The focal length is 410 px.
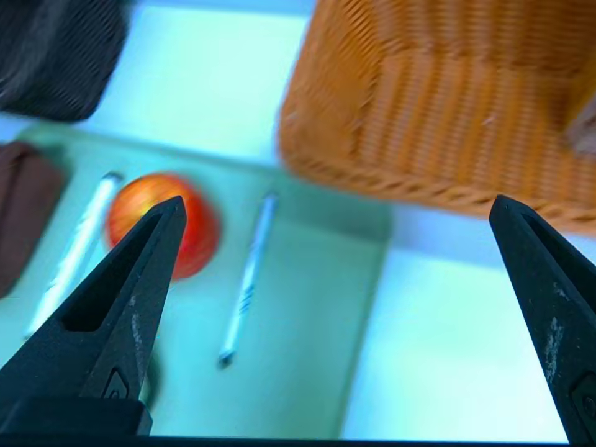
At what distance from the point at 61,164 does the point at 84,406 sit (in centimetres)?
40.4

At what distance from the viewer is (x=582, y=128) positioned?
27.3cm

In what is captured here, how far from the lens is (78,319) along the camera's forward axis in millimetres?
82

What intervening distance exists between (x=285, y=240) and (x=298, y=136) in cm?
10.4

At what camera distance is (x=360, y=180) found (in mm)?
240

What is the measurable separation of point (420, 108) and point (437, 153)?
43mm

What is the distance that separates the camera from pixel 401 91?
34.0cm

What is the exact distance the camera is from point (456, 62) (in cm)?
34.1

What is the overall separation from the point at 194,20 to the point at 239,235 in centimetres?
25.1

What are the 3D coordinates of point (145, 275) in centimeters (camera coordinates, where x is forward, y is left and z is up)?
(9.4, 3.5, -1.2)

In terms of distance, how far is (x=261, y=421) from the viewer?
290 mm

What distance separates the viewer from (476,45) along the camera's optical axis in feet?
1.079

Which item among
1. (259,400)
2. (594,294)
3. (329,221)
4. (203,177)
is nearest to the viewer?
(594,294)

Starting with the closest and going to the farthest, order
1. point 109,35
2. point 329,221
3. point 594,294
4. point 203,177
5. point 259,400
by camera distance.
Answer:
point 594,294, point 259,400, point 329,221, point 203,177, point 109,35

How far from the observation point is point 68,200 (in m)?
0.386

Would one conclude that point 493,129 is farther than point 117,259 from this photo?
Yes

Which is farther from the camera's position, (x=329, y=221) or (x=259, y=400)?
(x=329, y=221)

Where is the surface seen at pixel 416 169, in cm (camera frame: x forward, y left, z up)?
(31.5, -9.3, 4.2)

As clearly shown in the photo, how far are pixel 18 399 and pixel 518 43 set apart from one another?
374 mm

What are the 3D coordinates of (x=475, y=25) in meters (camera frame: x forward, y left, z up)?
(0.316, -0.139, 0.156)

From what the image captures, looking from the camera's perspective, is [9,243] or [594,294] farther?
[9,243]

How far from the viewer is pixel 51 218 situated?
0.382 m

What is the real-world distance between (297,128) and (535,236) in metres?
0.181
